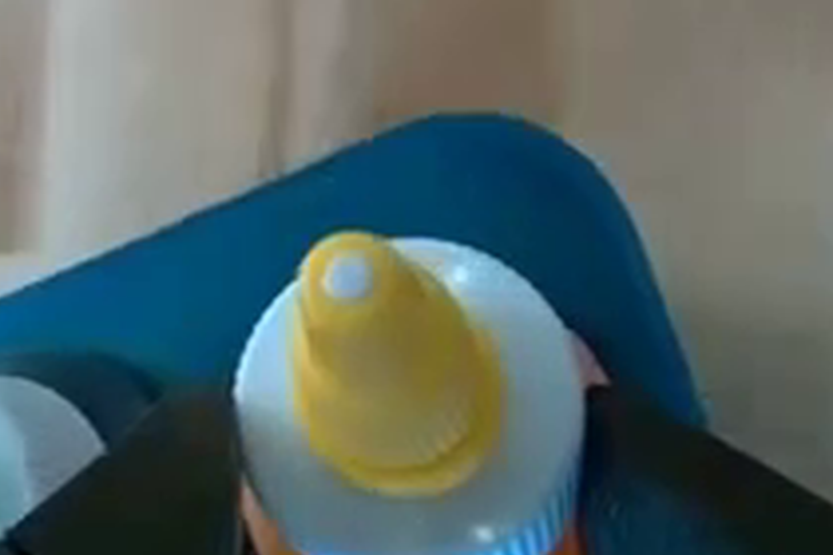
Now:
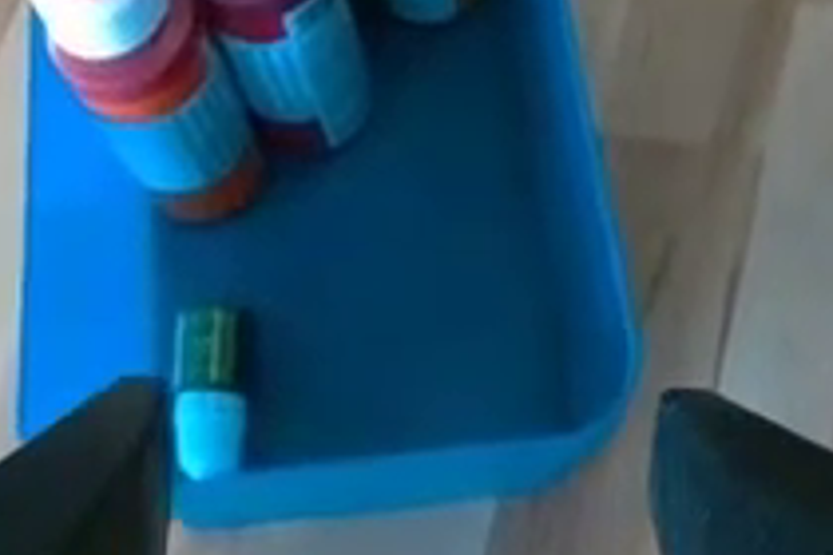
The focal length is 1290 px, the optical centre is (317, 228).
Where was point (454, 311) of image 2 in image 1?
out of view
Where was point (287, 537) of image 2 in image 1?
out of view
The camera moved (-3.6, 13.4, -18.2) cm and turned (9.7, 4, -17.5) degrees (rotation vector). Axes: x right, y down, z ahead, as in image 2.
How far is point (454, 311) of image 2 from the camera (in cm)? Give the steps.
Same point in image 1: out of view, so can't triangulate
Depth ≈ 32.5 cm
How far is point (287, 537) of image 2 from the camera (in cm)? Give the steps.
Same point in image 1: out of view, so can't triangulate
Depth ≈ 31.1 cm
